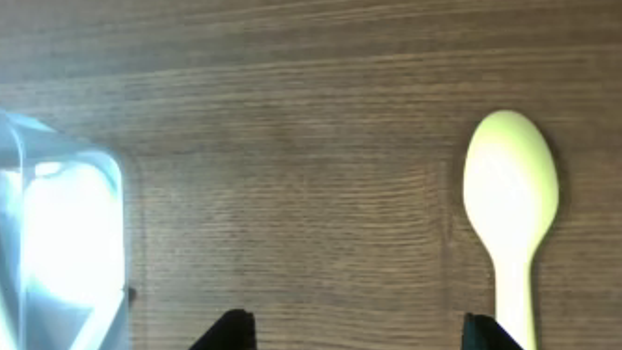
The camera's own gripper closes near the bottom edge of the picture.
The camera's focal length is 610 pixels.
[request] How deep is the white utensil handle at pixel (514, 287) relative to the fingertips, in the gripper's pointing direction? Tell me briefly.
[reply] Something like 10.1cm.
[request] What forward distance along the gripper's pointing direction separates the fingertips from the yellow spoon? Tell me briefly.
[reply] 11.8cm ahead.
[request] Which way is the white utensil handle at pixel (514, 287) from the gripper, left or right? Tell me briefly.
[reply] The answer is right.
[request] Which way is the yellow spoon, left or right of the gripper jaws? Tell me briefly.
[reply] From what I can see, right.
